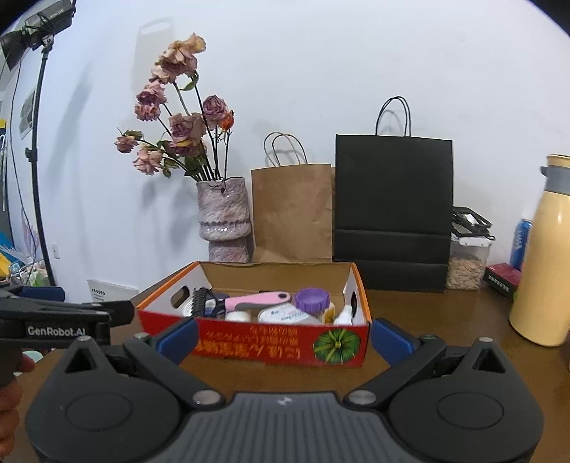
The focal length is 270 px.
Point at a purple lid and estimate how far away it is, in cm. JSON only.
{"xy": [313, 301], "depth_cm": 38.6}
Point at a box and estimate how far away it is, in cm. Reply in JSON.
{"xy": [266, 343], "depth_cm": 32.3}
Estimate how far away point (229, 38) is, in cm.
56.4
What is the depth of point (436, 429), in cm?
4.0
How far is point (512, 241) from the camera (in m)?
0.520
